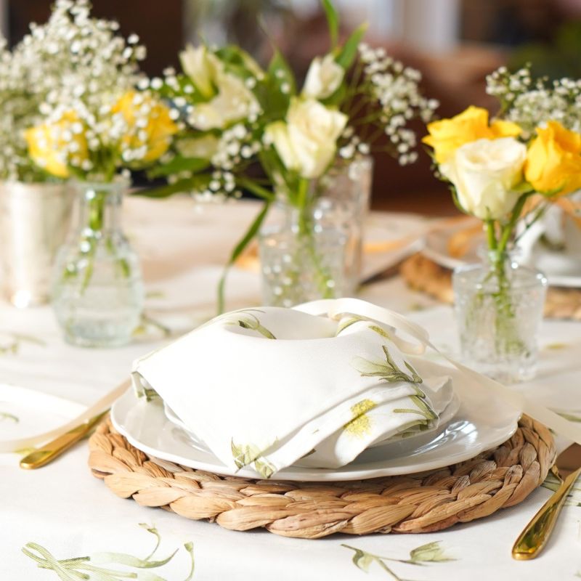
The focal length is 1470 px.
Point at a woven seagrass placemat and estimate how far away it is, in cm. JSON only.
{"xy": [332, 500], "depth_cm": 90.8}
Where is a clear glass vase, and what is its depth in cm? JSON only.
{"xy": [97, 272], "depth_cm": 130.9}
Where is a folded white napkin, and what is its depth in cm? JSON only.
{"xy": [294, 386], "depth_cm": 90.4}
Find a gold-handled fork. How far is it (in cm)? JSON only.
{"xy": [59, 444], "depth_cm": 102.4}
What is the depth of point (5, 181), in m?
1.428
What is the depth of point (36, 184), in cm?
141.0
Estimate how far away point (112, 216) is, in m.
1.312
